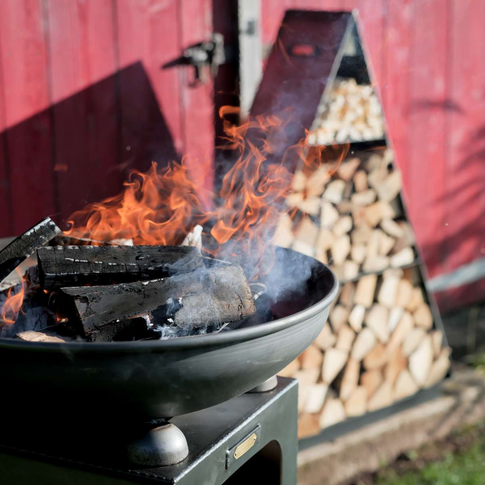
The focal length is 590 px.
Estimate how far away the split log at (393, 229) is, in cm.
274.2
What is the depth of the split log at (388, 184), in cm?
267.6
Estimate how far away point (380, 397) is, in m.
2.875
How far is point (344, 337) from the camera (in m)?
2.691
